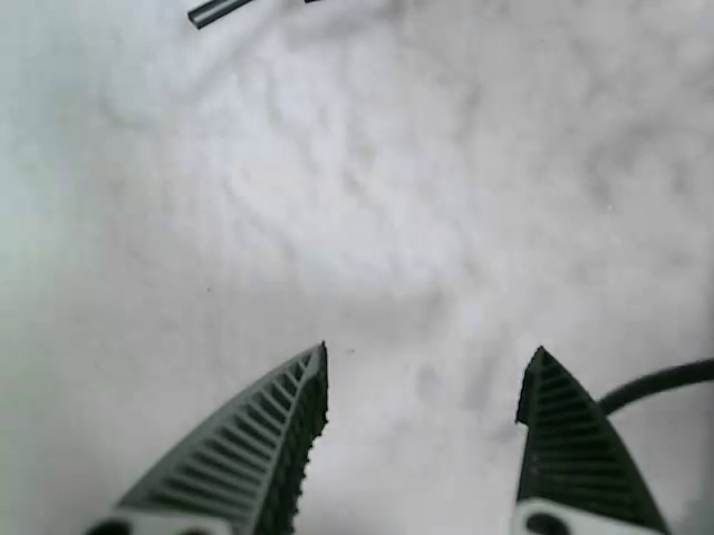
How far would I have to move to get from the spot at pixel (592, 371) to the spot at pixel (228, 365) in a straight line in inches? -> 4.3 in
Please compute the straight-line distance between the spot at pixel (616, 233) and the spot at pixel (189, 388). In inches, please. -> 5.4 in
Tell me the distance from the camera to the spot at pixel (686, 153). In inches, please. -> 5.5 in
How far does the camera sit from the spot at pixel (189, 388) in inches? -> 6.4 in
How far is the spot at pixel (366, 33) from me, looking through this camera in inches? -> 5.9 in
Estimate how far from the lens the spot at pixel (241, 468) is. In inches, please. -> 3.4 in
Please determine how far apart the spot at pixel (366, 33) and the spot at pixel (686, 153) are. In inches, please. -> 3.8 in
